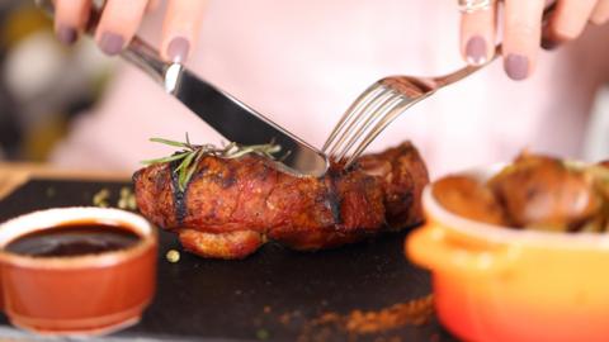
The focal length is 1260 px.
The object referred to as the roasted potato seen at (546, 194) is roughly 2.0 inches long.
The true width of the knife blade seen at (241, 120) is 0.8 inches.
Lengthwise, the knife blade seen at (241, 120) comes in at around 3.9 inches.
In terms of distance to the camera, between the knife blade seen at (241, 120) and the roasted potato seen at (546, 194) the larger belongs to the knife blade.
